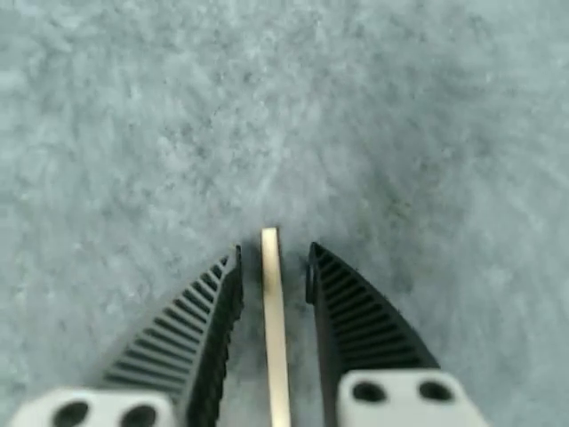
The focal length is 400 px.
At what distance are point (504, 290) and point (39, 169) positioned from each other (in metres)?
0.169

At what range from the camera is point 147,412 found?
0.230 ft

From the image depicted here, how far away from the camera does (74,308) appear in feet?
0.441

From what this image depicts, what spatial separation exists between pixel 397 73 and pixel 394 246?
2.36 inches

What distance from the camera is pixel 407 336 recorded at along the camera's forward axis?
3.54 inches

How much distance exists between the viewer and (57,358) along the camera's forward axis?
136 millimetres

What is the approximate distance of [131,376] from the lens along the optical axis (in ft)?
0.268

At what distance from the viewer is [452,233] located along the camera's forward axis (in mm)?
148

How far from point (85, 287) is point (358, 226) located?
95 millimetres

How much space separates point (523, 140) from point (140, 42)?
0.135 meters

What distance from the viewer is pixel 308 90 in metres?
0.134

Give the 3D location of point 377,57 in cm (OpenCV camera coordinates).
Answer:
(3.3, -5.0, 13.5)

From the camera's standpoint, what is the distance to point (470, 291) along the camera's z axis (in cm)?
15.3

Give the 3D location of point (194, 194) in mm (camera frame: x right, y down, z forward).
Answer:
(-28, -5, 135)

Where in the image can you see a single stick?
(273,338)
